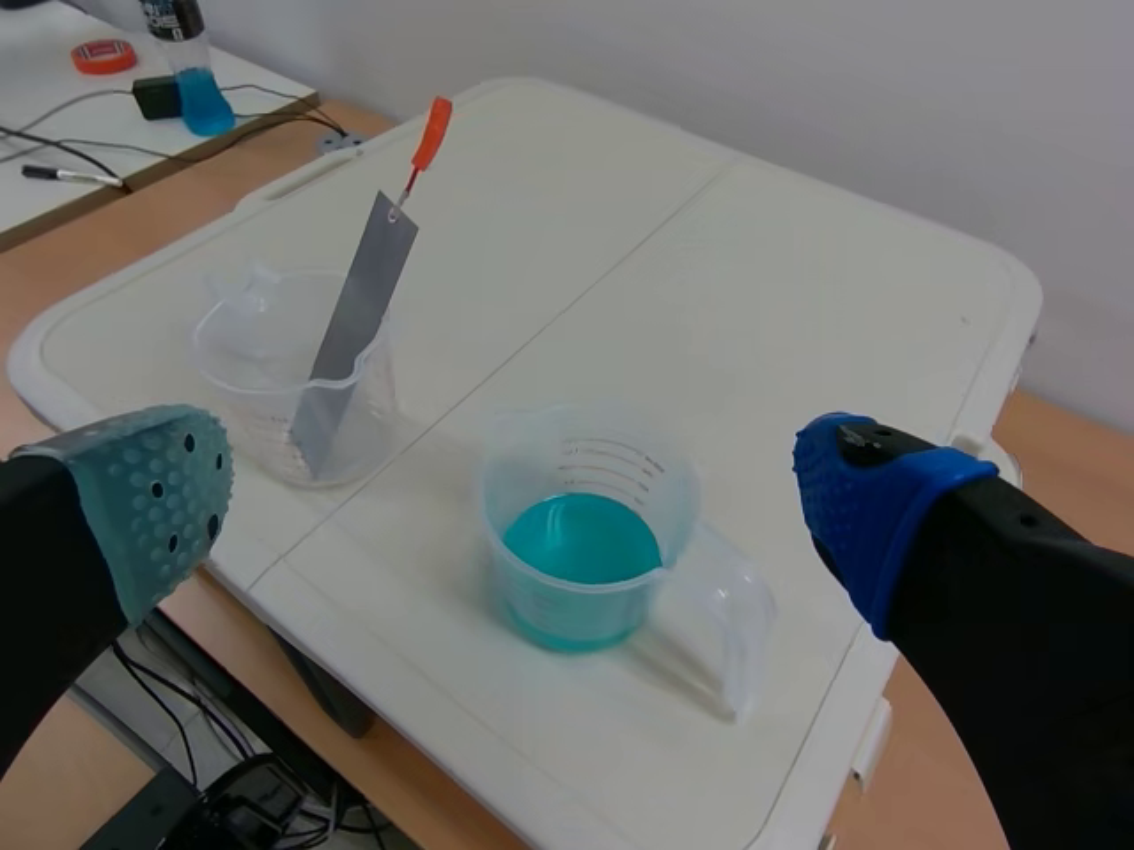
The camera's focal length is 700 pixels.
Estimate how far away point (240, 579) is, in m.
0.345
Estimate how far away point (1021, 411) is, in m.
0.733
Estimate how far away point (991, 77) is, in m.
0.602
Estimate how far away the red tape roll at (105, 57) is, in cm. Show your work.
True size ≈ 10.0 cm
Edge pixels: (71, 57), (137, 57)
Apparent size = 137 - 71 = 66 px
Distance from the camera = focal length × true size / apparent size = 700 × 10.0 / 66 = 106.1 cm
